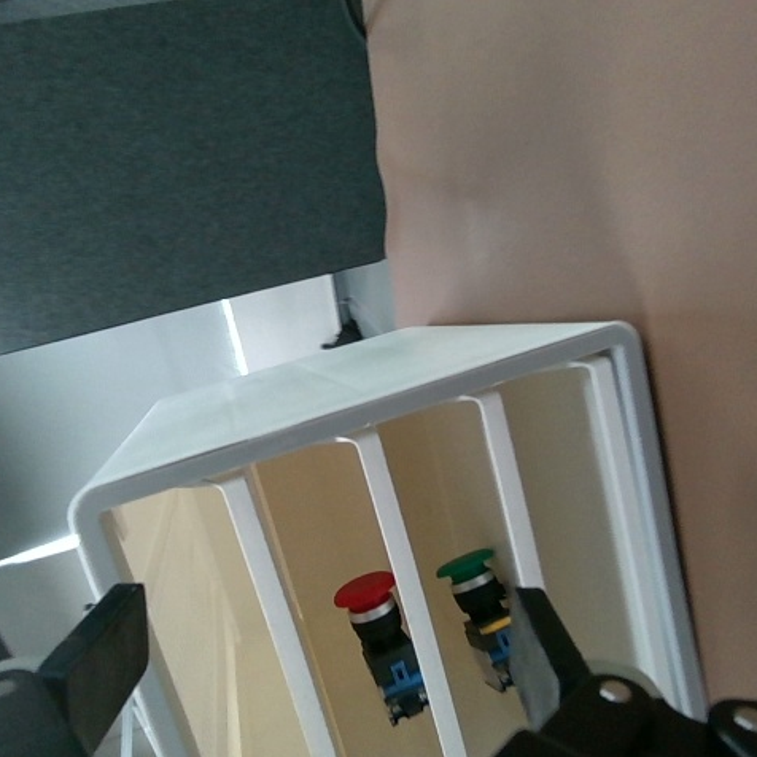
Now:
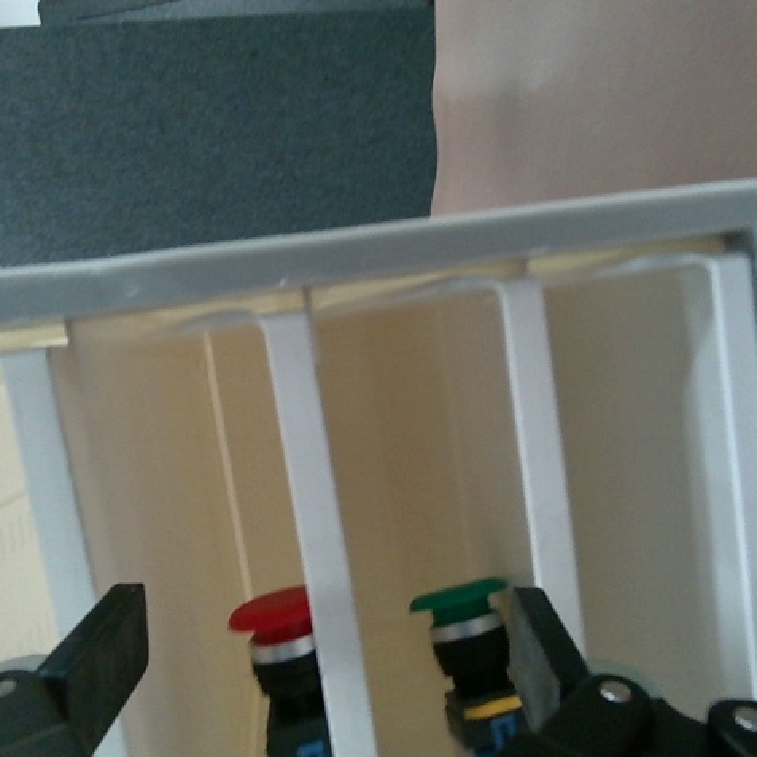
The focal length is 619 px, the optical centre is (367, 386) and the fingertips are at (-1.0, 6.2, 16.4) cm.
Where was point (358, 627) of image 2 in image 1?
[424, 594]
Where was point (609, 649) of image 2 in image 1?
[561, 595]
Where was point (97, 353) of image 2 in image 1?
[265, 464]
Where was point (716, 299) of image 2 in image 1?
[595, 388]
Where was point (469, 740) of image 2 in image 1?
[484, 646]
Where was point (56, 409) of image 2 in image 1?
[253, 506]
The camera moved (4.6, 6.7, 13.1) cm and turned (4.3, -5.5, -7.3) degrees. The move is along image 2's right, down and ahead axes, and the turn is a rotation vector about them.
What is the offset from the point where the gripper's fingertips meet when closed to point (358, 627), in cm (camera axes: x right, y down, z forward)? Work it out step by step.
In image 1: (424, 594)
Lens distortion: small
Corrected for the turn = (424, 594) rotated by (-4.3, 5.5, 7.3) degrees = (456, 660)
Parallax in x = 456 - 358 = 98 px
Pixels from centre = 456 - 367 = 89 px
Depth = (focal length · move right - pixels from centre · move ahead) / parallax = (619 · 4.6 - 89 · 13.1) / 98 = (2847.4 - 1165.9) / 98 = 1681.5 / 98 = 17.2 cm
Right of the camera = (x - centre x) · depth / focal length = (358 - 367) · 17.2 / 619 = -0.3 cm
Down from the camera = (y - centre y) · depth / focal length = (627 - 386) · 17.2 / 619 = 6.7 cm
From the fingertips = (right, down, depth) - fingertips = (-0.3, 6.7, 17.2) - (-1.0, 6.2, 16.4) = (0.7, 0.5, 0.8) cm
Between the fingers? maybe
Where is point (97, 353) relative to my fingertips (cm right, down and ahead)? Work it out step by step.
In image 1: (265, 464)
Lens distortion: small
Corrected for the turn = (265, 464) rotated by (-4.3, 5.5, 7.3) degrees = (312, 501)
Parallax in x = 312 - 97 = 215 px
Pixels from centre = 312 - 367 = -55 px
Depth = (focal length · move right - pixels from centre · move ahead) / parallax = (619 · 4.6 - (-55) · 13.1) / 215 = (2847.4 - (-720.5)) / 215 = 3567.9 / 215 = 16.6 cm
Right of the camera = (x - centre x) · depth / focal length = (97 - 367) · 16.6 / 619 = -7.2 cm
Down from the camera = (y - centre y) · depth / focal length = (353 - 386) · 16.6 / 619 = -0.9 cm
From the fingertips = (right, down, depth) - fingertips = (-7.2, -0.9, 16.6) - (-1.0, 6.2, 16.4) = (-6.2, -7.1, 0.2) cm
Between the fingers? no
